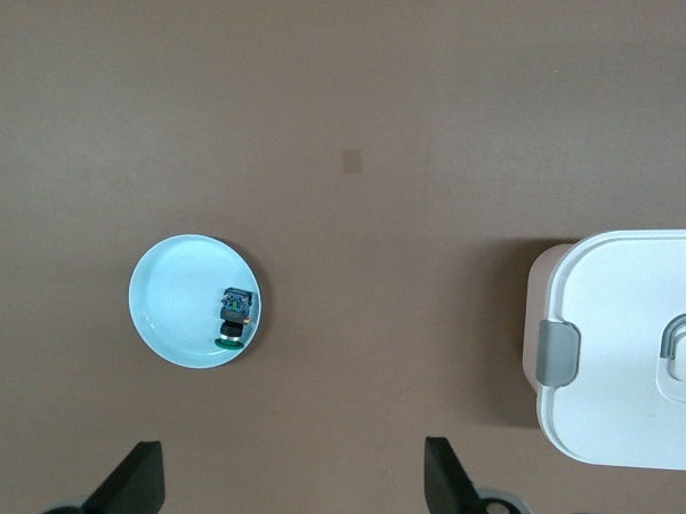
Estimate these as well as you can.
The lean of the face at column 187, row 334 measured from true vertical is 89°.
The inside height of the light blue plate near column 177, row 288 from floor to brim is 16 mm.
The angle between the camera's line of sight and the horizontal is 83°.
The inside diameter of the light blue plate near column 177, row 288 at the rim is 164 mm.
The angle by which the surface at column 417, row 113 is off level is 0°.
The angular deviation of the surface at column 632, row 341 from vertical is 89°.
